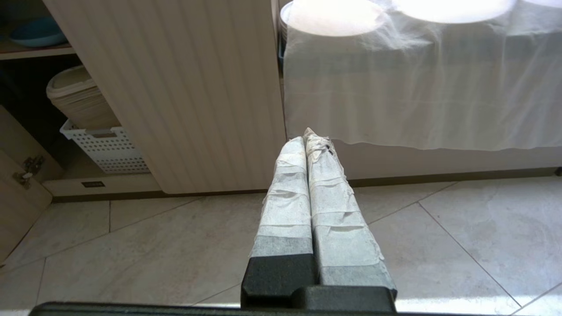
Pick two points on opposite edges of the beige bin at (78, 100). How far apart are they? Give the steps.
Actual size ≈ 17.9 cm
Opposite edges: (60, 72), (97, 128)
Size in pixels = sqrt((97 - 60)^2 + (128 - 72)^2) = 67 px
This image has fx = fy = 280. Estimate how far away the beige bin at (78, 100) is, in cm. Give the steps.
Depth = focal length * actual size / size in pixels = 280 * 17.9 / 67 = 74.8 cm
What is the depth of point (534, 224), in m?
0.757
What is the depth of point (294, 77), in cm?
61.3
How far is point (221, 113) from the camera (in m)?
0.675
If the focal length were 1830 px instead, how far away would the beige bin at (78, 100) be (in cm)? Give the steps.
Depth = focal length * actual size / size in pixels = 1830 * 17.9 / 67 = 488.9 cm
